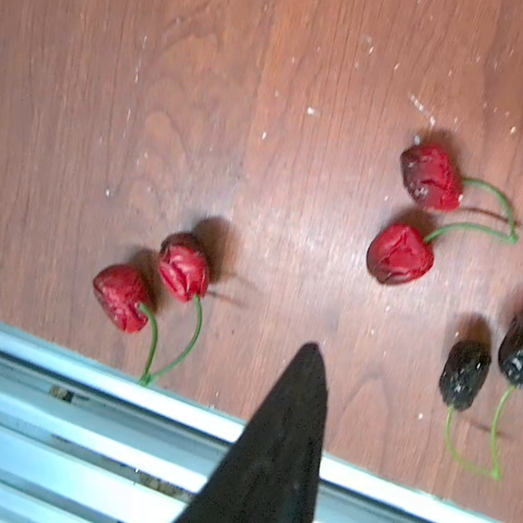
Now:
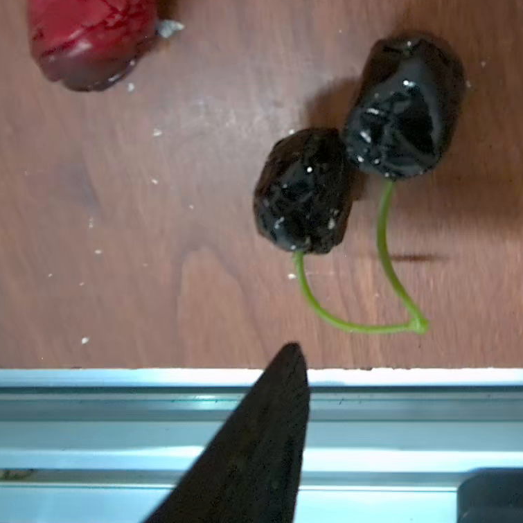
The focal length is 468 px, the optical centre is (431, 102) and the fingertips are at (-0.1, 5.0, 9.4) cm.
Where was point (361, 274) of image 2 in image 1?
[461, 430]
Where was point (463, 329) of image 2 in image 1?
[508, 490]
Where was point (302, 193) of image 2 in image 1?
[469, 377]
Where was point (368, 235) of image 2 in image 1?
[476, 409]
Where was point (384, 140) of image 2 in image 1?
out of view
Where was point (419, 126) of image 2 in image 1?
out of view
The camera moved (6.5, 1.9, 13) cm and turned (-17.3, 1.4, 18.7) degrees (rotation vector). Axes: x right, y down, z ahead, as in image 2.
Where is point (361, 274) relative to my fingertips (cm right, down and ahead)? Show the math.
In image 1: (461, 430)
Lens distortion: small
With the camera's turn undone = (461, 430) rotated by (17.3, -1.4, -18.7) degrees = (515, 233)
Parallax in x = 515 − 361 = 154 px
Pixels from centre = 515 − 431 = 84 px
Depth = (focal length × move right − pixels from centre × move ahead) ÷ parallax = (468 × 6.5 − 84 × 13) ÷ 154 = (3042 − 1092) ÷ 154 = 1950 ÷ 154 = 12.7 cm
Right of the camera ≈ -1.9 cm
Down from the camera ≈ 4.4 cm
Offset = (right, down, depth) − fingertips = (-1.9, 4.4, 12.7) − (-0.1, 5.0, 9.4) = (-1.8, -0.6, 3.3) cm
Between the fingers? no
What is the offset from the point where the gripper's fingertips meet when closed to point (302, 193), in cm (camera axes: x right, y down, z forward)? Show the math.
In image 1: (469, 377)
Lens distortion: small
With the camera's turn undone = (469, 377) rotated by (17.3, -1.4, -18.7) degrees = (509, 192)
Parallax in x = 509 − 302 = 207 px
Pixels from centre = 509 − 431 = 78 px
Depth = (focal length × move right − pixels from centre × move ahead) ÷ parallax = (468 × 6.5 − 78 × 13) ÷ 207 = (3042 − 1014) ÷ 207 = 2028 ÷ 207 = 9.8 cm
Right of the camera = (x − centre x) × depth ÷ focal length = (302 − 431) × 9.8 ÷ 468 = -2.7 cm
Down from the camera = (y − centre y) × depth ÷ focal length = (193 − 102) × 9.8 ÷ 468 = 1.9 cm
Offset = (right, down, depth) − fingertips = (-2.7, 1.9, 9.8) − (-0.1, 5.0, 9.4) = (-2.6, -3.1, 0.4) cm
Between the fingers? no
